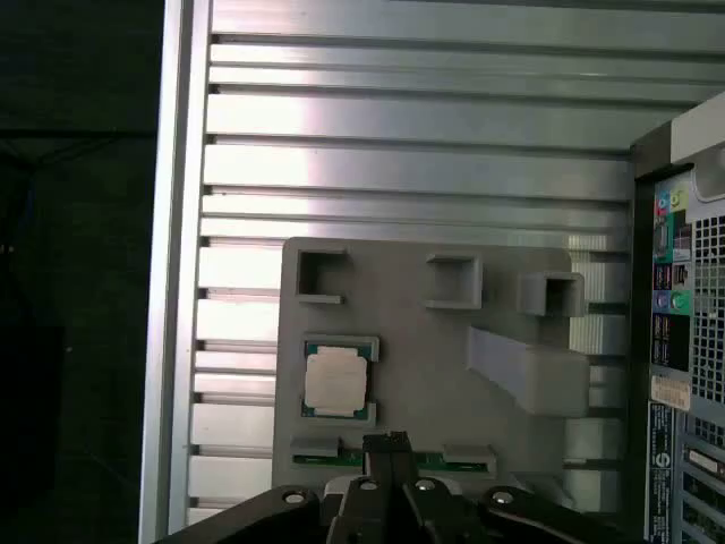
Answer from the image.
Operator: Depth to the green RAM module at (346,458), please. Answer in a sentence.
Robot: It's 318 millimeters away.
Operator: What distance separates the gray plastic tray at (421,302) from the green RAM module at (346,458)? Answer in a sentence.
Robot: My estimate is 125 millimeters.
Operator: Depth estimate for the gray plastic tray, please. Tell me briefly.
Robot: Somewhere near 336 millimeters.
